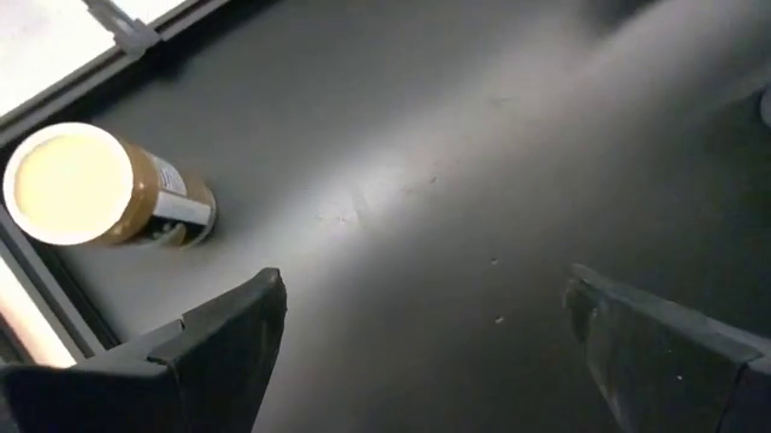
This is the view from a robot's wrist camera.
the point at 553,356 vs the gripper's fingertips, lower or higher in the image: Lower
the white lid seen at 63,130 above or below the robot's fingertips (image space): Above
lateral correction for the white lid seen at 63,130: Left
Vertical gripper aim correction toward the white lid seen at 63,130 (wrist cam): Up
